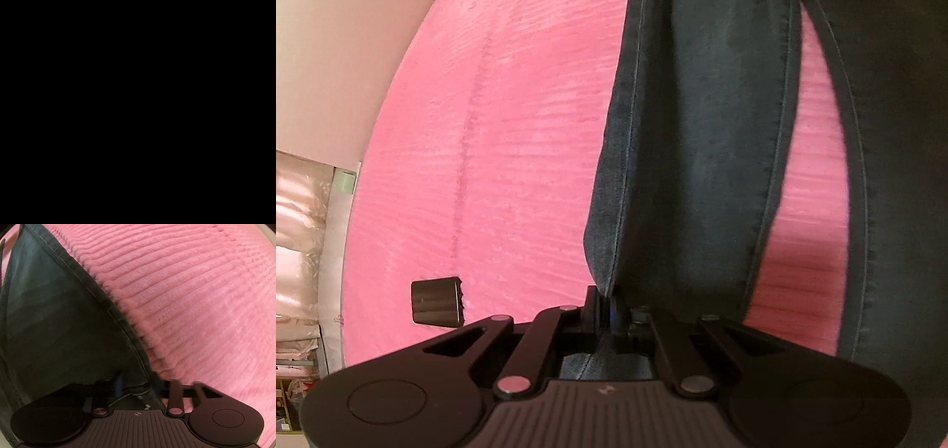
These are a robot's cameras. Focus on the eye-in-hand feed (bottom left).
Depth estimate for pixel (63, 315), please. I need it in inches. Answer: 5.5 inches
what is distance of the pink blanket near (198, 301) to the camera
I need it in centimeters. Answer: 14.8 centimeters
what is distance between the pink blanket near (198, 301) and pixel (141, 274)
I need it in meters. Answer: 0.081 meters
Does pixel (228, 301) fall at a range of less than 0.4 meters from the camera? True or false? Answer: true
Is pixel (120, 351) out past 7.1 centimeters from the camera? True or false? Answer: true
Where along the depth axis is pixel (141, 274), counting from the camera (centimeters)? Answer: 14.5 centimeters
